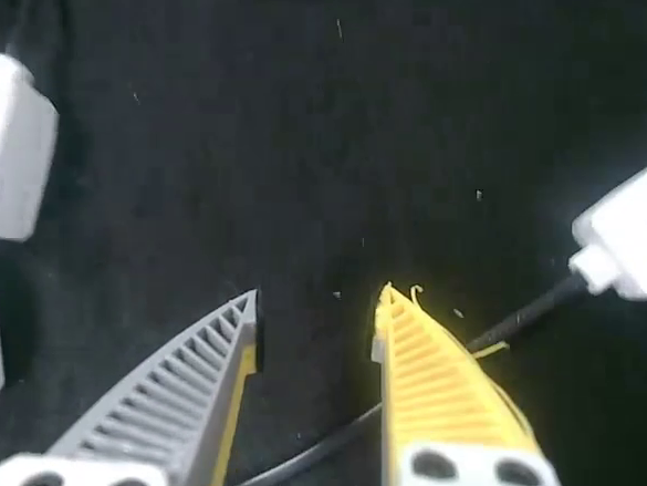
**Question:** How far away does point (350, 230) sit from the point where this was shot?
a: 25 cm
b: 16 cm
**Answer:** b

**Question:** Looking at this photo, what's the depth of point (243, 53)?
a: 5 cm
b: 9 cm
c: 17 cm
**Answer:** c

**Question:** Measure the straight-line distance from point (16, 93) to point (556, 302).
a: 35 cm
b: 9 cm
c: 70 cm
d: 17 cm
**Answer:** d

**Question:** I want to know how far point (16, 93) is from the camera.
a: 8 cm
b: 15 cm
c: 4 cm
d: 2 cm
**Answer:** b

